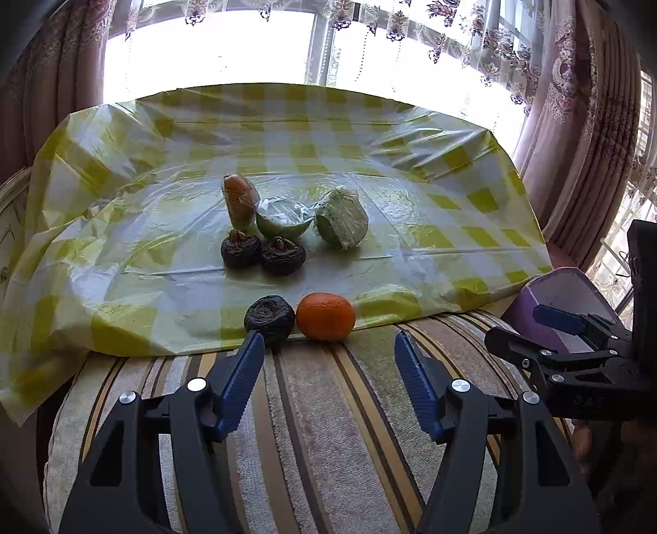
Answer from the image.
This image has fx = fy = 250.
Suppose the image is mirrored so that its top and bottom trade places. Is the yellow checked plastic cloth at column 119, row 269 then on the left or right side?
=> Left
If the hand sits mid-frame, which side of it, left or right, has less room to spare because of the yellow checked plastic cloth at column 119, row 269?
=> Left
